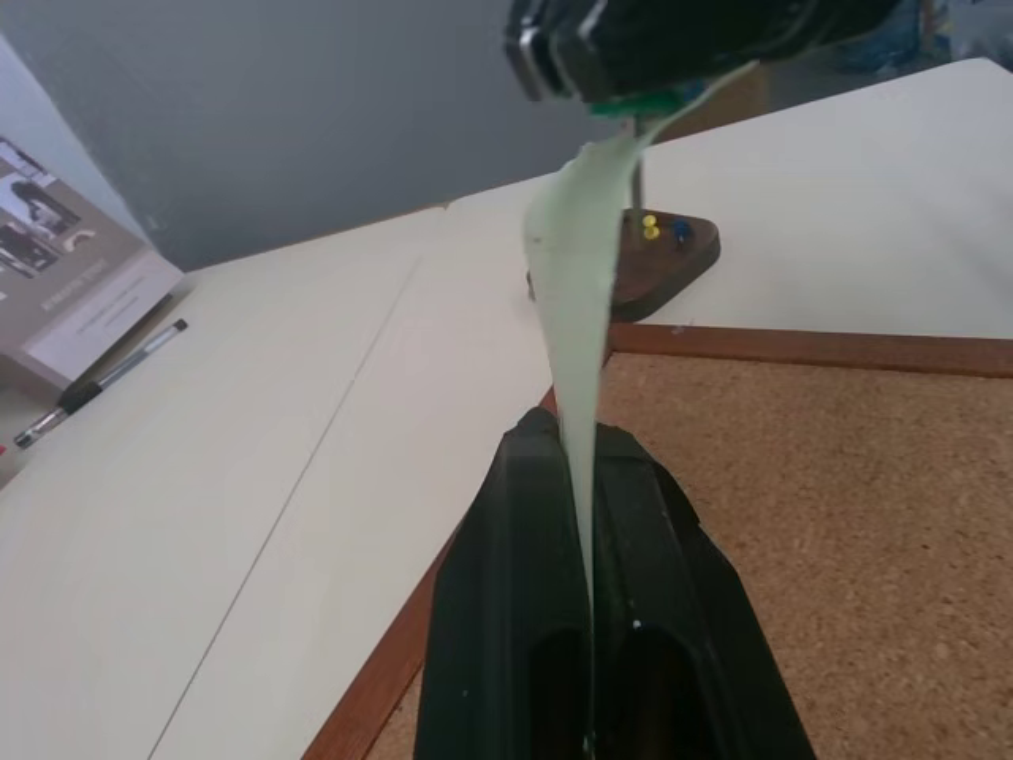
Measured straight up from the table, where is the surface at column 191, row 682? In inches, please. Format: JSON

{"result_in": 0.0}

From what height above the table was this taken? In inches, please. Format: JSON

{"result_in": 6.6}

